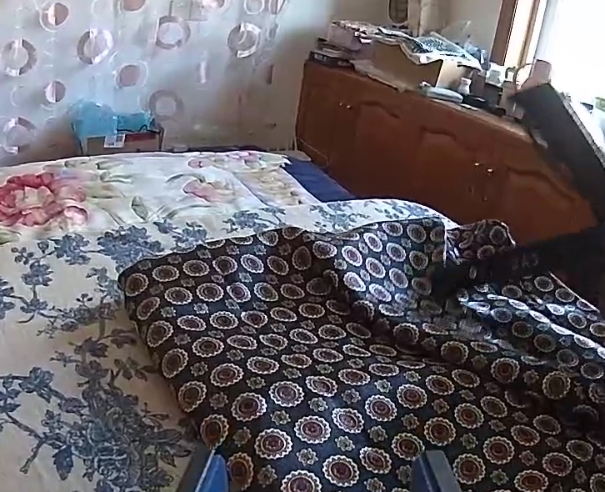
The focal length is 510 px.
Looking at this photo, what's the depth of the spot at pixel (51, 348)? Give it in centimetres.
25.7
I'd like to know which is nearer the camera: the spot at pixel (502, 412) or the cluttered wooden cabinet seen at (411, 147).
spot at pixel (502, 412)
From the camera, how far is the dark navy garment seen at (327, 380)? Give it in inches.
9.6
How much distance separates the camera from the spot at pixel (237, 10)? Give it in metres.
1.953
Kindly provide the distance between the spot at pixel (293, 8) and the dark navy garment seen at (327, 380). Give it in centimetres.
214.0
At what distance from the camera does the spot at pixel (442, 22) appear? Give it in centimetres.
200.9
